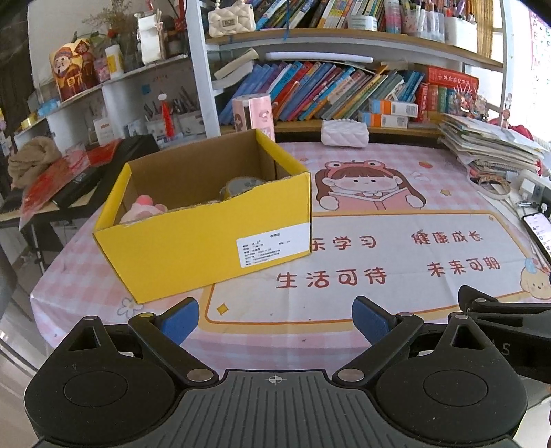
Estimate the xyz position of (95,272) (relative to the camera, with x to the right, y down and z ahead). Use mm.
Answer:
(-293, 55, 338)

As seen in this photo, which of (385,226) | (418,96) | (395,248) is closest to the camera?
(395,248)

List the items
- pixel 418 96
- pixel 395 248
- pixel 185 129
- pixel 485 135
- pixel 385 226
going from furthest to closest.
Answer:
pixel 185 129, pixel 418 96, pixel 485 135, pixel 385 226, pixel 395 248

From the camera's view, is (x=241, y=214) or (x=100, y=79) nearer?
(x=241, y=214)

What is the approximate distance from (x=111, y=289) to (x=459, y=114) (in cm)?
97.2

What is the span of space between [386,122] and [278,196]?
0.58 metres

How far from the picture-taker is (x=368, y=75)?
24.41 inches

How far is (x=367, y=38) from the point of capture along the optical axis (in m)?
0.53

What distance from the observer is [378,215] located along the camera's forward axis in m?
0.39

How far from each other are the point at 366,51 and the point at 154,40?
644 millimetres

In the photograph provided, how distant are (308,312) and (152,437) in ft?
0.79

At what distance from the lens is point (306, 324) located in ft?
0.84

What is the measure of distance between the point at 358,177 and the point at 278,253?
280 millimetres

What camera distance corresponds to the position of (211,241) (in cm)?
26.8

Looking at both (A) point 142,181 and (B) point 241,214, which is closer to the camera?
(B) point 241,214

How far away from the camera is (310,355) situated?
230 mm

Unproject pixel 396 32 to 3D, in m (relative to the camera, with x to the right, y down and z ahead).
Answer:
(0.330, -0.567, 0.484)

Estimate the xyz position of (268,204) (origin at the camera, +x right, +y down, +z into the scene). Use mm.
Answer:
(-9, -34, 266)

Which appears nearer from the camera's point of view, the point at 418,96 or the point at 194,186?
the point at 194,186

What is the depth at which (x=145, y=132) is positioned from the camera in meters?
0.88

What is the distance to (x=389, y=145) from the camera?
63.8 centimetres

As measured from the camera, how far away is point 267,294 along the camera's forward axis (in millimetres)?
290

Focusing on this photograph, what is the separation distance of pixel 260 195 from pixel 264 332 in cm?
13.9
